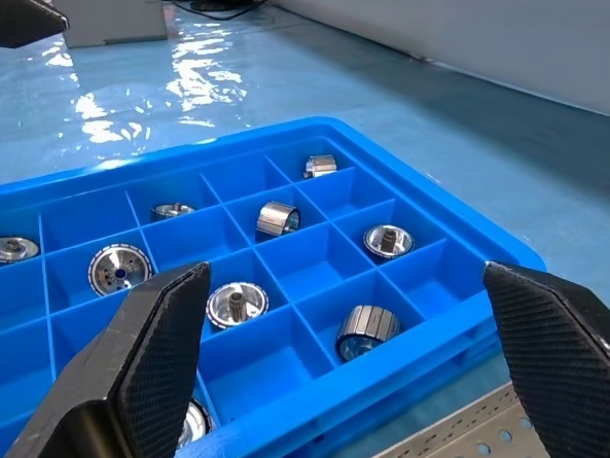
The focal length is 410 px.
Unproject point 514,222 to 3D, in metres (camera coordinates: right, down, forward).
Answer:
(0.175, -0.005, 0.338)

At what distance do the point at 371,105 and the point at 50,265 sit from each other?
16.81 inches

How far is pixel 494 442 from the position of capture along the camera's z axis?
0.192 meters

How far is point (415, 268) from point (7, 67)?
74.0cm

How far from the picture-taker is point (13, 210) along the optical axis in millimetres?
256

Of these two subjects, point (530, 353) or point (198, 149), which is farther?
point (198, 149)

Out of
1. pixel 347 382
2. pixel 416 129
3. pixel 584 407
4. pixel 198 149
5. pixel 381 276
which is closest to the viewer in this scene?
pixel 584 407

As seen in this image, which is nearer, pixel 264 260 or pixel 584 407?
pixel 584 407

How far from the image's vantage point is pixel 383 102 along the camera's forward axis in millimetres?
547

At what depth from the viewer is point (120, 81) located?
597 millimetres

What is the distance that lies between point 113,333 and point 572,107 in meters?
0.647

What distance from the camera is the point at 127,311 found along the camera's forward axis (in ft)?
0.236

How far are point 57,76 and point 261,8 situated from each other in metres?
0.577

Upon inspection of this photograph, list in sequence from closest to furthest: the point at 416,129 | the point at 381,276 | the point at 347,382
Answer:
the point at 347,382, the point at 381,276, the point at 416,129

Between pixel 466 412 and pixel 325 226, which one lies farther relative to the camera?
pixel 325 226

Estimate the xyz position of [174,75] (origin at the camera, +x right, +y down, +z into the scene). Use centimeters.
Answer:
(-20.3, -23.8, 62.3)

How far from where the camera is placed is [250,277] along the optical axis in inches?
9.66

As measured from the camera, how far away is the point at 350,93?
57.5cm

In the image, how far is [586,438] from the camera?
0.218 feet

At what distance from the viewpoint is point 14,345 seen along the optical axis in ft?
0.629

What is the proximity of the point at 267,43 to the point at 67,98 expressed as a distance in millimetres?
388

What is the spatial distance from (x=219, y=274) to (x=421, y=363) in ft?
0.402

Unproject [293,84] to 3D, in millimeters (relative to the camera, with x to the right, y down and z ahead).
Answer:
(-17, -213, 598)
